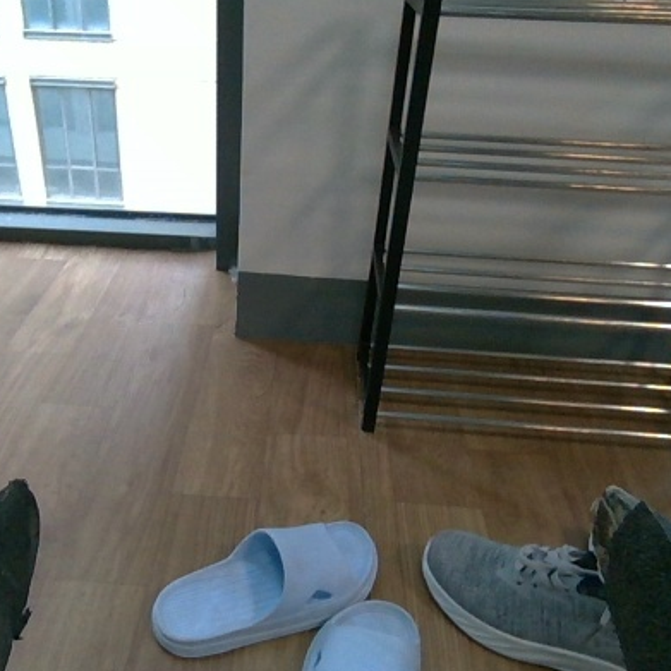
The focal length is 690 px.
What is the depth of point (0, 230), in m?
1.41
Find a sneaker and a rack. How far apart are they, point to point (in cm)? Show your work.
Sneaker: at (529, 601), depth: about 63.4 cm
Rack: at (594, 393), depth: about 97.3 cm
Offset in the image plane: about 29.2 cm
Depth offset = 97.3 - 63.4 = 33.9 cm
Distance = sqrt(offset in the image plane^2 + depth offset^2) = sqrt(29.2^2 + 33.9^2) = 44.7 cm
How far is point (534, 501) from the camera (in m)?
0.78
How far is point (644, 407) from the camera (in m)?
0.92
